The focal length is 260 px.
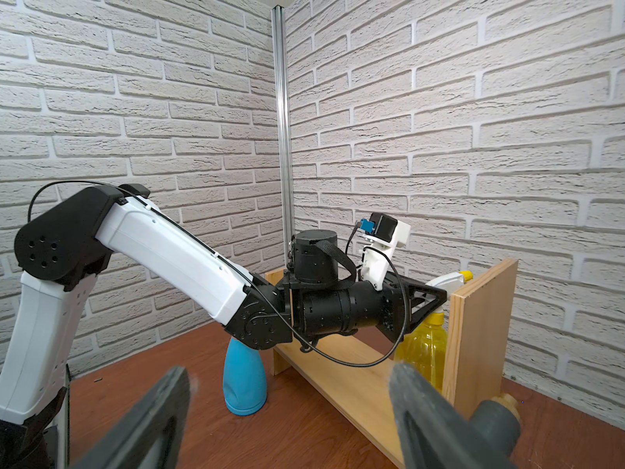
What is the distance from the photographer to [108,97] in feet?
2.05

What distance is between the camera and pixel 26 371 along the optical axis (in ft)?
1.01

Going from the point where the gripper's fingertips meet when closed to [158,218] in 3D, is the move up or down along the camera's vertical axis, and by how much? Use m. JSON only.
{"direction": "up", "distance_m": 0.067}

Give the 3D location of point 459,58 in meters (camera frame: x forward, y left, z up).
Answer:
(0.584, -0.313, 0.351)

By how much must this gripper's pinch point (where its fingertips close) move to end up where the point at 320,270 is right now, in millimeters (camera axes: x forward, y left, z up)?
(227, -16, 9)

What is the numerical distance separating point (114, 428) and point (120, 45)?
34.63 inches

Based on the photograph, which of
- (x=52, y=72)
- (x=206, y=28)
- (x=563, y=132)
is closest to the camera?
(x=563, y=132)

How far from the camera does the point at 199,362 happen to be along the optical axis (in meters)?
0.63

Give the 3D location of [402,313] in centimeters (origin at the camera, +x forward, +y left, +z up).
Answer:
(34.1, -11.1, -9.2)

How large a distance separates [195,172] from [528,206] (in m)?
0.84

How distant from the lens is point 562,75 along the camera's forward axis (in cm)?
48.7

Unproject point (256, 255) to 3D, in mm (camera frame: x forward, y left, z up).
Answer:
(988, 216, -74)

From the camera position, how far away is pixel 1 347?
0.53 metres

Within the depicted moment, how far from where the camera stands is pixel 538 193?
0.54 meters

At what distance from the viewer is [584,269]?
51.1 centimetres

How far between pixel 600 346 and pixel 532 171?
31.2 centimetres

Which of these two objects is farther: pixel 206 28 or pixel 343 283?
pixel 206 28

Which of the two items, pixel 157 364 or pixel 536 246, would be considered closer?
pixel 536 246

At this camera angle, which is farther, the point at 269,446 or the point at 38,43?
the point at 38,43

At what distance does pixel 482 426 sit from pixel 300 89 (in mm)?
978

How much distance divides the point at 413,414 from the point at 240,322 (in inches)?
10.66

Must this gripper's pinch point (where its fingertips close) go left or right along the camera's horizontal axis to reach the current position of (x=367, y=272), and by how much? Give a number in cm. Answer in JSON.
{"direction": "right", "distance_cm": 8.0}

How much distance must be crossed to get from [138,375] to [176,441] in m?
0.66

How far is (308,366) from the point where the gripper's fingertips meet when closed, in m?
0.45

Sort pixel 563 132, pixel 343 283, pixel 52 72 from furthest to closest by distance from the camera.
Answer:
pixel 52 72 → pixel 563 132 → pixel 343 283

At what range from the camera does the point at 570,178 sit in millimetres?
503

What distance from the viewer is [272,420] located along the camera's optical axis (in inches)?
18.95
